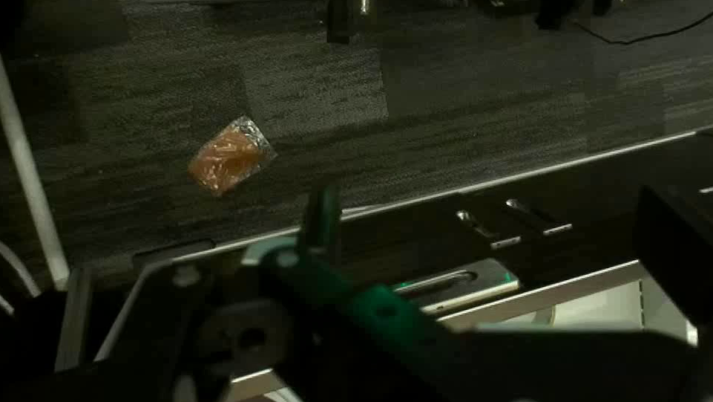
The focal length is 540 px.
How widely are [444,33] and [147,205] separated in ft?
2.64

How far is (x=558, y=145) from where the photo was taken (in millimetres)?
1406

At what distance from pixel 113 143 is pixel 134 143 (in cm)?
4.4

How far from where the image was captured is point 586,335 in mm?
94

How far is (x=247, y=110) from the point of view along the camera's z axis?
4.141ft

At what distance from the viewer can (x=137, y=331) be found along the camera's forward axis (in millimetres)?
93

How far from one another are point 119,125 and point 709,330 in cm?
129.2

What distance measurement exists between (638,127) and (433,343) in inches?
61.88

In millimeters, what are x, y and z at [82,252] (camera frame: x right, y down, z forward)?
(-610, 113, 1265)

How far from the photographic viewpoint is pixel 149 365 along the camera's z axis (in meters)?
0.09

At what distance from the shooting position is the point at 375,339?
8.4 cm

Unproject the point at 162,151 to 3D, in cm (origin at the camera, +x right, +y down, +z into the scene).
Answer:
(-43.3, -11.3, 124.9)

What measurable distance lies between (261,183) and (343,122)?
0.24 m

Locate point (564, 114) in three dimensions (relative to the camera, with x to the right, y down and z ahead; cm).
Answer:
(54.7, -22.6, 139.4)

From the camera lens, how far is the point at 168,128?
1.24 meters

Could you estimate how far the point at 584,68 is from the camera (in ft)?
4.53

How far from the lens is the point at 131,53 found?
1.20 meters

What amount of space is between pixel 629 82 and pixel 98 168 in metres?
1.33
